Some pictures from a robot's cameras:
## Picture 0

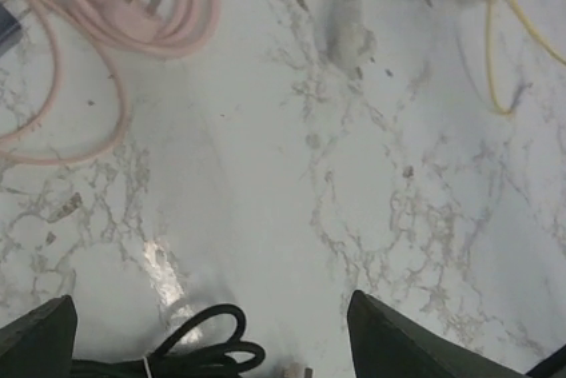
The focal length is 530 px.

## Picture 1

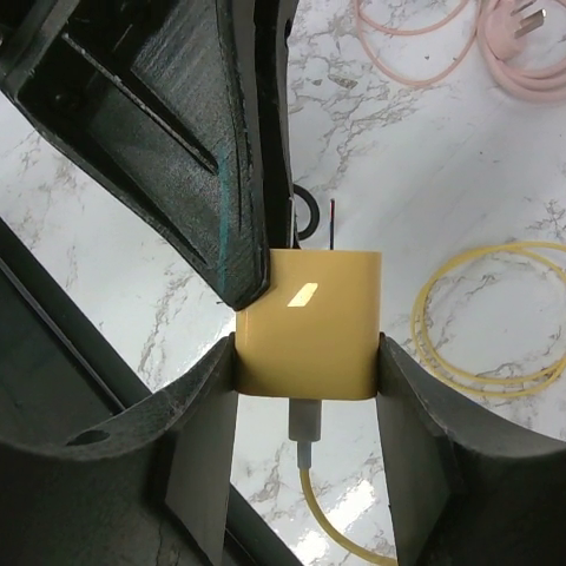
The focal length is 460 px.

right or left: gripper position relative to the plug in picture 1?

left

